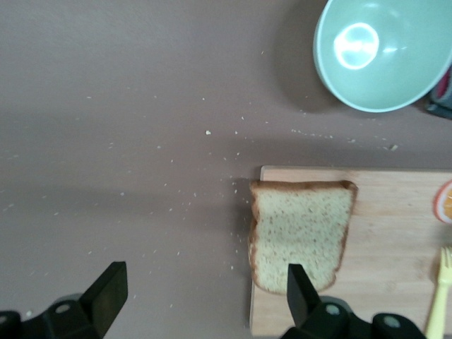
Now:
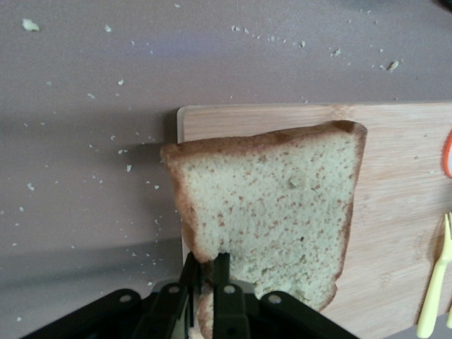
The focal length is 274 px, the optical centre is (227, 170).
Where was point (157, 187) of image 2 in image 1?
[247, 202]
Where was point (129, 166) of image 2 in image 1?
[236, 190]
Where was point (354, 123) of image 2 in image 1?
[350, 183]
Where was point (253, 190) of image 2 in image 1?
[289, 209]
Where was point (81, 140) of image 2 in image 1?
[218, 176]
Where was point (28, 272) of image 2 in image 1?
[186, 231]
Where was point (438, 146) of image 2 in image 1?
[428, 199]
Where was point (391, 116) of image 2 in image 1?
[387, 178]
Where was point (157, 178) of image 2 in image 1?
[248, 197]
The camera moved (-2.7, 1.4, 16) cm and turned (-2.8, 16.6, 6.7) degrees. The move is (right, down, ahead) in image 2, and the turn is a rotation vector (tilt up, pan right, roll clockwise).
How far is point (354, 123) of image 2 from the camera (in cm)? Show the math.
Same point in image 1: (350, 183)
Lens distortion: small
Corrected for the turn = (350, 183) rotated by (2.8, -16.6, -6.7) degrees = (263, 160)
Parallax in x = 263 - 354 = -91 px
Pixels from centre = 263 - 227 = 36 px
Depth = (focal length · move right - pixels from centre · move ahead) / parallax = (274 · (-2.7) - 36 · 16) / (-91) = (-739.8 - 576) / (-91) = -1315.8 / (-91) = 14.5 cm
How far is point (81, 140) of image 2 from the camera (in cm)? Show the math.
Same point in image 1: (218, 176)
Lens distortion: small
Corrected for the turn = (218, 176) rotated by (2.8, -16.6, -6.7) degrees = (136, 168)
Parallax in x = 136 - 81 = 55 px
Pixels from centre = 136 - 227 = -91 px
Depth = (focal length · move right - pixels from centre · move ahead) / parallax = (274 · (-2.7) - (-91) · 16) / 55 = (-739.8 - (-1456)) / 55 = 716.2 / 55 = 13.0 cm
